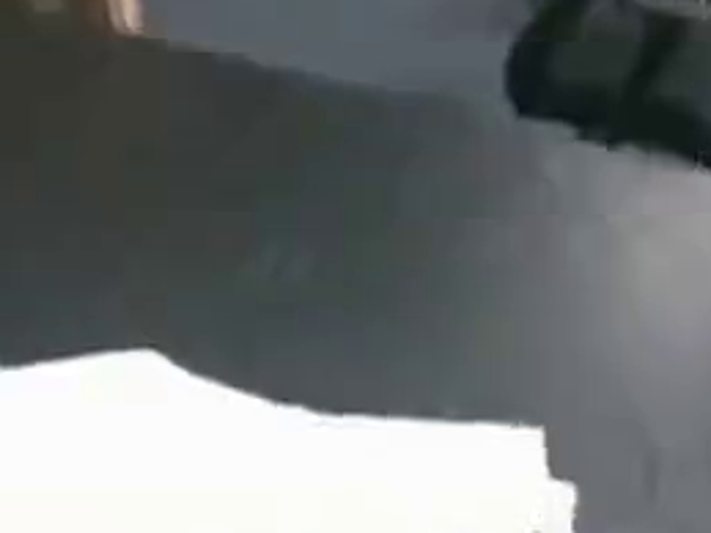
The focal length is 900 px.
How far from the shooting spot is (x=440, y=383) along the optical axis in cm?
36.7

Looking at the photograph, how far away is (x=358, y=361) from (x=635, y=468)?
121 mm

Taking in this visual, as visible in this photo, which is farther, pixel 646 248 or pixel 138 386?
pixel 646 248

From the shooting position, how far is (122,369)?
0.357 metres

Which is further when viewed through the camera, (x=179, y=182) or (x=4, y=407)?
(x=179, y=182)

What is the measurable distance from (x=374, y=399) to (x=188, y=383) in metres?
0.073

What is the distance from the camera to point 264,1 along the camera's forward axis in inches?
123.77

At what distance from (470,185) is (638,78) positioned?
42.04 inches

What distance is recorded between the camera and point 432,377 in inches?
14.57

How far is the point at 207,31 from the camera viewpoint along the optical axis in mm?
2871

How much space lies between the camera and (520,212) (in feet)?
1.591

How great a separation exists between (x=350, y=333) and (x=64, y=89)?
275 millimetres

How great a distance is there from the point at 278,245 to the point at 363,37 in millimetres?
2635

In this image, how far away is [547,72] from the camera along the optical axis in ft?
5.205

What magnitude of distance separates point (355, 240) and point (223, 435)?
0.150 meters

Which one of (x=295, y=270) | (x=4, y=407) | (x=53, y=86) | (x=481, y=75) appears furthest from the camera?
(x=481, y=75)

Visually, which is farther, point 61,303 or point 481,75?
point 481,75

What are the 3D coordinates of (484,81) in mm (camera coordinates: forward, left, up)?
(2796, -404, 566)

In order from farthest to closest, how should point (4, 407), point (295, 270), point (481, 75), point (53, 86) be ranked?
point (481, 75)
point (53, 86)
point (295, 270)
point (4, 407)

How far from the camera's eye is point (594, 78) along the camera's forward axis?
5.034 ft

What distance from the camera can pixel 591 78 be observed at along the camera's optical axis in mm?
1537

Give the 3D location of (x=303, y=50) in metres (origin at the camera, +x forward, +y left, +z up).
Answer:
(2.839, 0.151, 0.653)

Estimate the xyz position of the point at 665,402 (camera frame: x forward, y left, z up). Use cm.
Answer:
(36.7, -13.2, -5.8)
